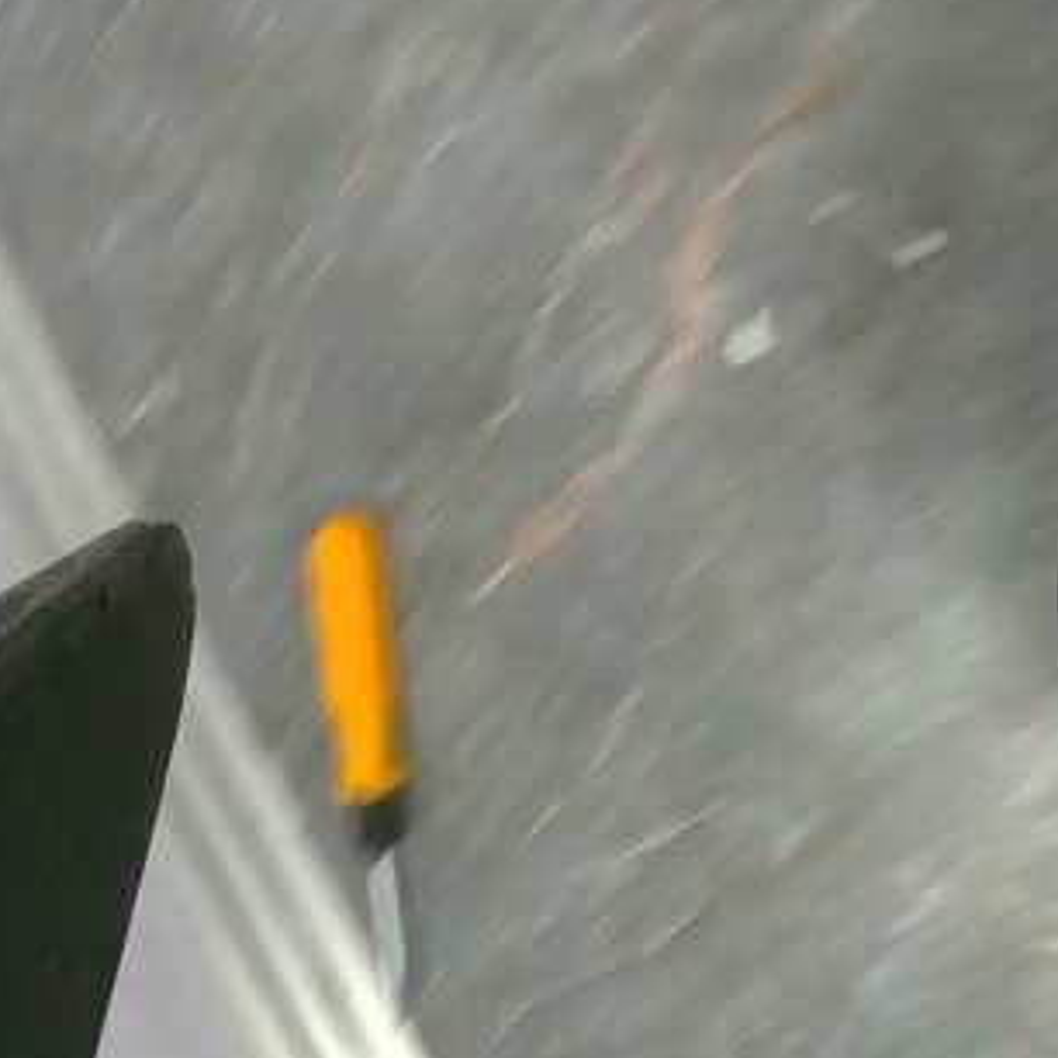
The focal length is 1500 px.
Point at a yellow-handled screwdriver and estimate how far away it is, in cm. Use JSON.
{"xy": [344, 551], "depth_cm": 40.7}
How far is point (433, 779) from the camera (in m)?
0.407
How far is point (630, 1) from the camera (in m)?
0.395
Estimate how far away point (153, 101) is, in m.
0.442
